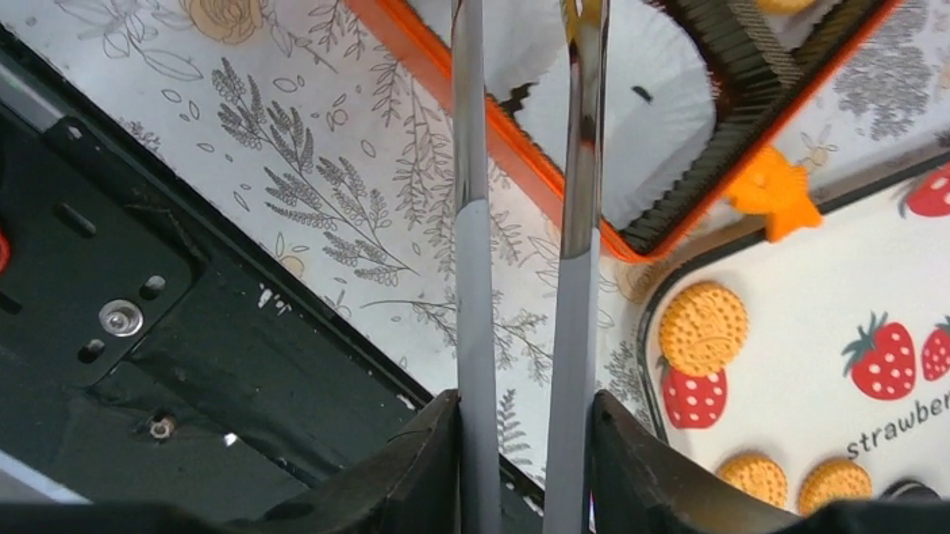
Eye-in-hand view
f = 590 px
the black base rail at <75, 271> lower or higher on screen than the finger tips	Higher.
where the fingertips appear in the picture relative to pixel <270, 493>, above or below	Above.
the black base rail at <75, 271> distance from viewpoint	22.3 cm.
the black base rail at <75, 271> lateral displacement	Left by 17.5 cm.
